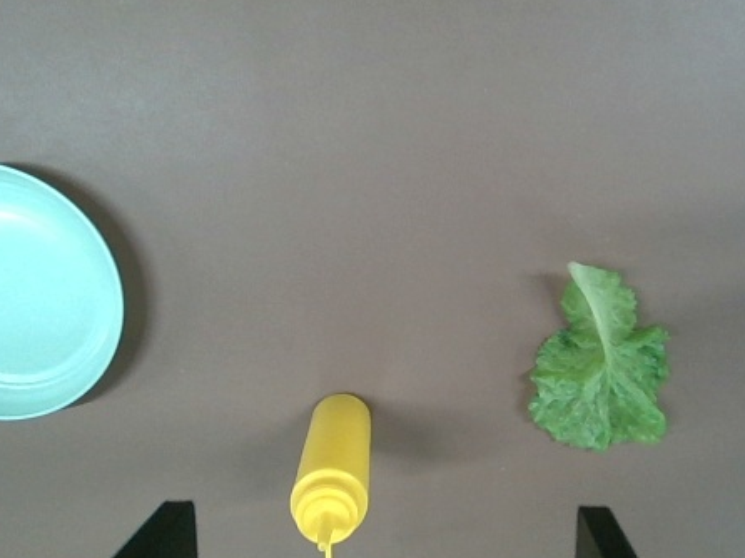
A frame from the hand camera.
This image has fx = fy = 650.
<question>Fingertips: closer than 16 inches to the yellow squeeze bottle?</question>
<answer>yes</answer>
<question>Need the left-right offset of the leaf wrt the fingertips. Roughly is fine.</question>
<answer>right by 6 inches</answer>
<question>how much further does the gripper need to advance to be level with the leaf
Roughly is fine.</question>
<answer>roughly 13 inches</answer>
